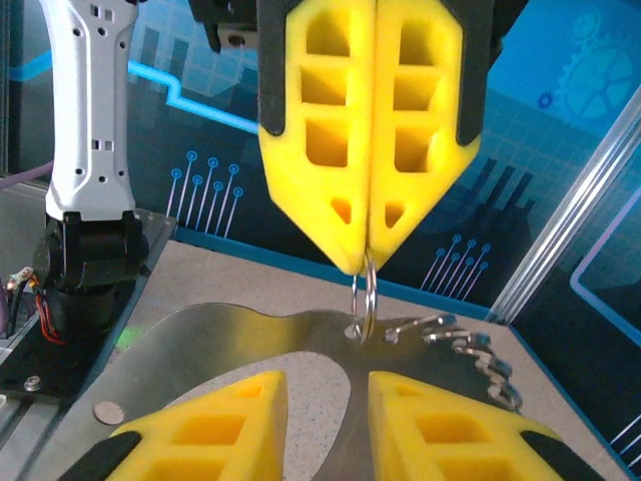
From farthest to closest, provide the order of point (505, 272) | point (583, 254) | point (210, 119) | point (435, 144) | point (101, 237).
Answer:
point (505, 272)
point (583, 254)
point (210, 119)
point (101, 237)
point (435, 144)

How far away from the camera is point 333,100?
9.1cm

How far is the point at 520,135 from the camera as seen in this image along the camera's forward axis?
28.52 inches

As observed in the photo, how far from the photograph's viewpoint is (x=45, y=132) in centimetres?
62.9

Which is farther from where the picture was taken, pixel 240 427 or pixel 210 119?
pixel 210 119

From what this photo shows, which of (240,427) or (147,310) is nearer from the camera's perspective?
(240,427)

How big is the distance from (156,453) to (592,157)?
913 millimetres

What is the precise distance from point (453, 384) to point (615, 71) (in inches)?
32.36

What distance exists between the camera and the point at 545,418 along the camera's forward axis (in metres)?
0.602

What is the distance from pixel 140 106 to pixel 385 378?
0.673 metres

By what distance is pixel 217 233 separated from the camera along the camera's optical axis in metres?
0.748

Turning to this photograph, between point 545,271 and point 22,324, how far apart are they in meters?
0.898

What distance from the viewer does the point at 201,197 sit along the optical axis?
0.711 meters

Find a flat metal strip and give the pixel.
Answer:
(251, 342)

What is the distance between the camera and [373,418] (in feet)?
0.283

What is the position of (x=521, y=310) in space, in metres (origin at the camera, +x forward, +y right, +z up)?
(0.874, 0.447, -0.147)

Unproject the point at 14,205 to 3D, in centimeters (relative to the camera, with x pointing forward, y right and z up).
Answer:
(58.7, -46.5, 5.9)

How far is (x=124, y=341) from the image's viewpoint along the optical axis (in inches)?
17.35
